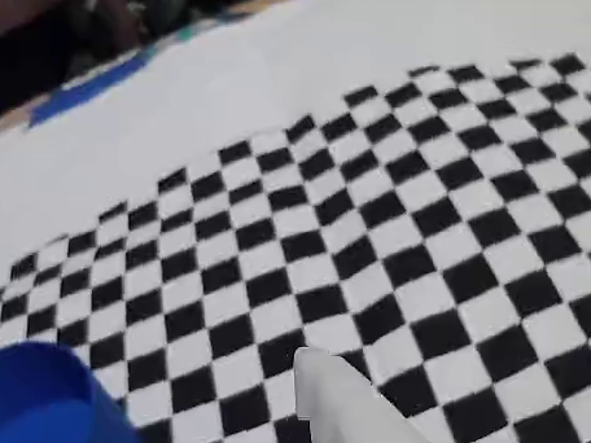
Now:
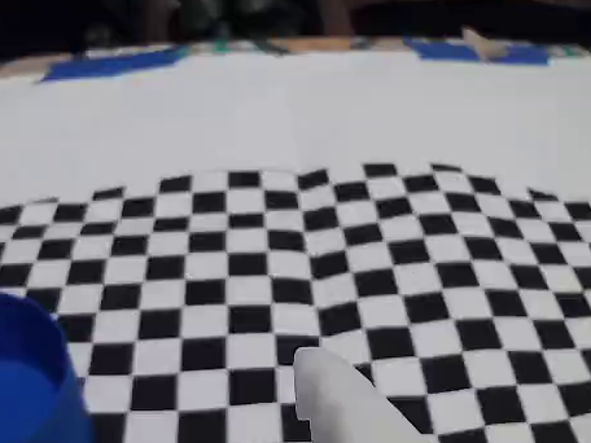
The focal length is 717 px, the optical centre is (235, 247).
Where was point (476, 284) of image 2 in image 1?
[481, 176]
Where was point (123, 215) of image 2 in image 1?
[130, 228]
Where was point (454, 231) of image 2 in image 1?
[446, 130]
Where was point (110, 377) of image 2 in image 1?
[149, 388]
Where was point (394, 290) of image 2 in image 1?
[401, 210]
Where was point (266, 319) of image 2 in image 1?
[283, 282]
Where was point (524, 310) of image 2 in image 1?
[536, 186]
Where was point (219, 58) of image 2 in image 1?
[186, 45]
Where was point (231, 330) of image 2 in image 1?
[252, 305]
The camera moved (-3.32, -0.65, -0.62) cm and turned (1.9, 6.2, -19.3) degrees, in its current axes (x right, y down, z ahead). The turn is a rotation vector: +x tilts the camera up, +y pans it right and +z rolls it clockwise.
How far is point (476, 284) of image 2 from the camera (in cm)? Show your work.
Same point in image 1: (481, 176)
Lens distortion: too large to triangulate
Depth: about 32.2 cm
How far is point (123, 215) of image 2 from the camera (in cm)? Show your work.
Same point in image 1: (130, 228)
Lens distortion: small
With the camera's turn undone = (130, 228) rotated by (-1.9, -6.2, 19.3) degrees = (59, 204)
Shift in x = 59 - 123 = -64 px
Pixels from centre = 59 - 235 = -176 px
Depth = (focal length * move right - pixels from centre * move ahead) / shift = (717 * (-3.32) - (-176) * (-0.62)) / (-64) = (-2380.44 - 109.12) / (-64) = -2489.56 / (-64) = 38.9 cm
